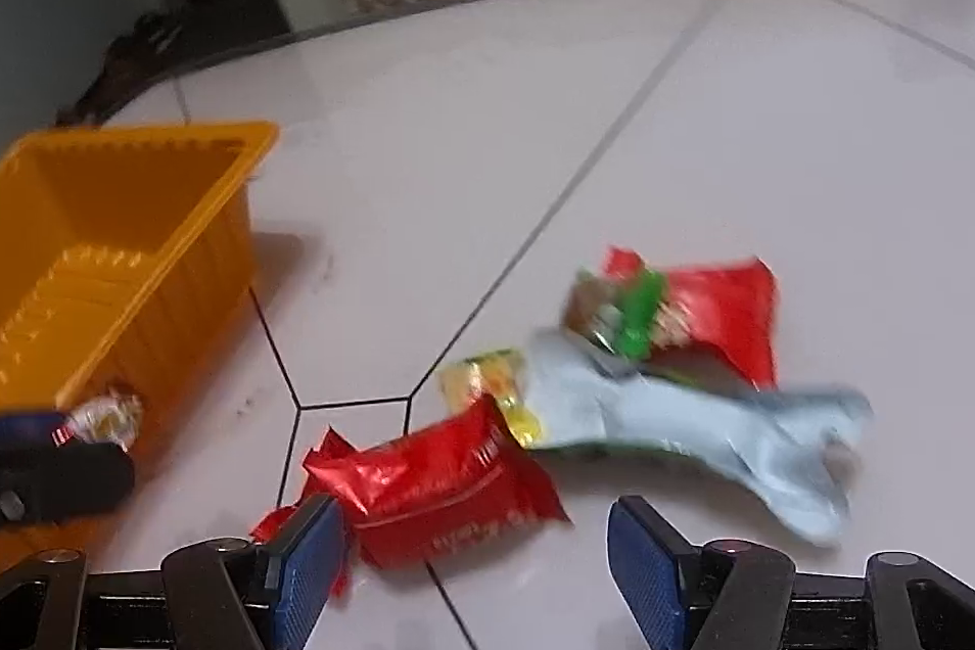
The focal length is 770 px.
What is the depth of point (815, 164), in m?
0.31
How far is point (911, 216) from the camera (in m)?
0.28
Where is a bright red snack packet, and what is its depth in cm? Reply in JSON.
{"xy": [423, 495], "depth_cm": 20.8}
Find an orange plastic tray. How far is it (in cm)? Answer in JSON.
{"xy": [94, 264], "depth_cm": 39.6}
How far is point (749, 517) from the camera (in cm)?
21.6
